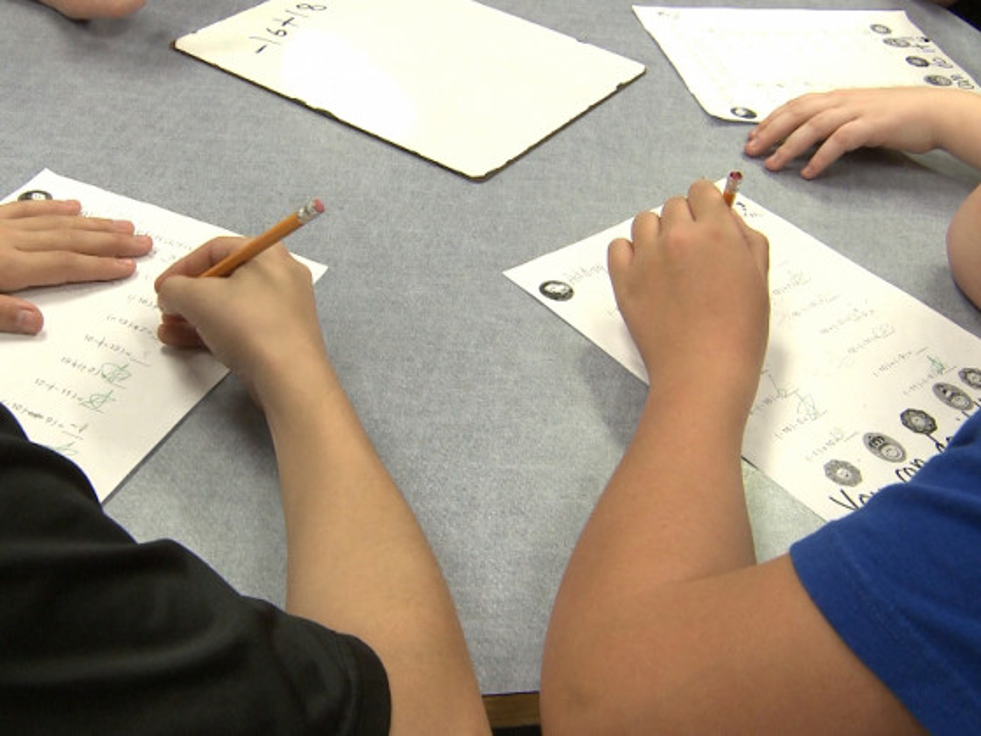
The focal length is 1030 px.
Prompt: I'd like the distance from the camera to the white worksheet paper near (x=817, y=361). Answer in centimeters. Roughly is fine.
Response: roughly 59 cm

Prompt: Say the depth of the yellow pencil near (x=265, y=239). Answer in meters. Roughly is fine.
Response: roughly 0.56 m

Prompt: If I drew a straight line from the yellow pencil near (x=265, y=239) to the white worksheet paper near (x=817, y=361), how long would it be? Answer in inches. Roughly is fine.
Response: roughly 13 in

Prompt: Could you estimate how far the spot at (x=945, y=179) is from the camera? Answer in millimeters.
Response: roughly 762 mm

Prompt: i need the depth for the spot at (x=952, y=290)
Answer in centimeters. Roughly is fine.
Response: roughly 66 cm

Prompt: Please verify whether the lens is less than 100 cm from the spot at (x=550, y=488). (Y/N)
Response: Y

